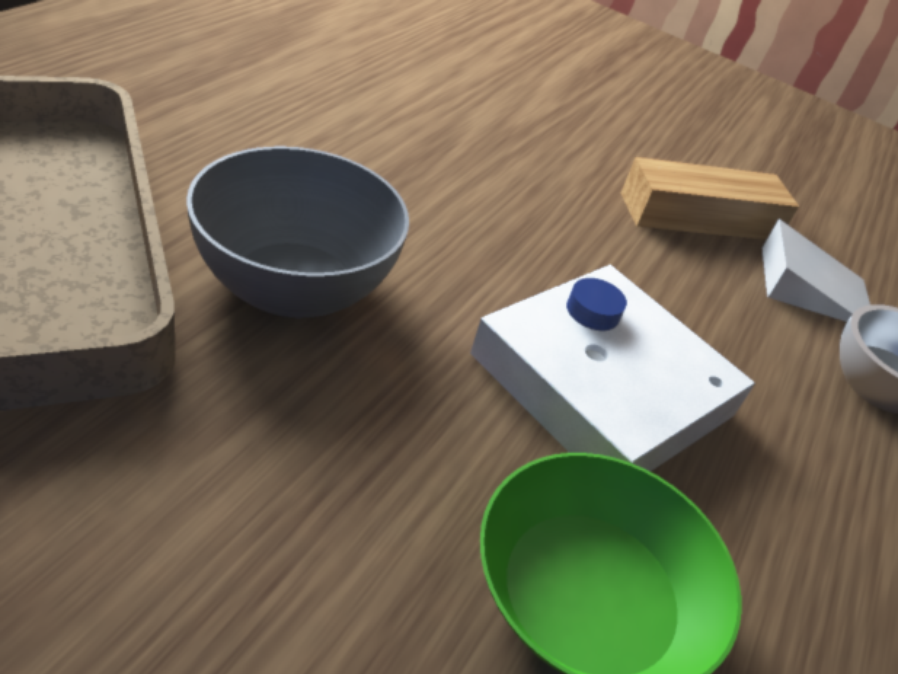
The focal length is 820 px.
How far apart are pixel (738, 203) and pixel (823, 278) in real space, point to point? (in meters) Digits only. 0.058
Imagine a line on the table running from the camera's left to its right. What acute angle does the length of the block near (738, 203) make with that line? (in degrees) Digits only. 7
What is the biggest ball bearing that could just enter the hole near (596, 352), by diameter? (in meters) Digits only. 0.010
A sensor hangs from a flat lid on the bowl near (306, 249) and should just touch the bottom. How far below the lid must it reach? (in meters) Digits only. 0.036
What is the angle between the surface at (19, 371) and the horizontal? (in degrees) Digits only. 90
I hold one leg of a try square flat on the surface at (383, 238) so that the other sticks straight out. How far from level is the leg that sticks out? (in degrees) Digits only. 25
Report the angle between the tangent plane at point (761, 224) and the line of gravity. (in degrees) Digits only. 0
